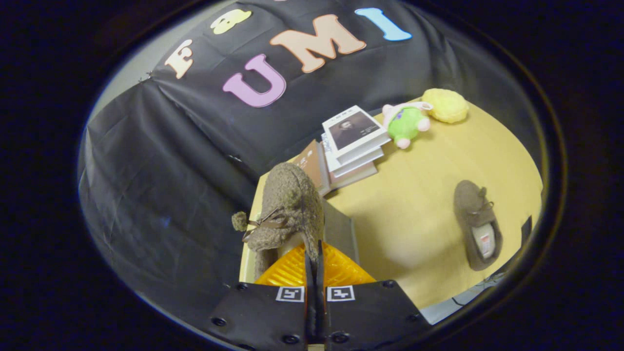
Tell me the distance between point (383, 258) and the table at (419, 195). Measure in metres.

0.201 m

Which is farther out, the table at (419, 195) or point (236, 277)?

Point (236, 277)

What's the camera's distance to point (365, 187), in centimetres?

45.3 cm

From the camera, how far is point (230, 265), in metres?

0.665 m

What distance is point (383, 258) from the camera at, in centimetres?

30.9 cm

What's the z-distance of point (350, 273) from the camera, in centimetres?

8.8 cm

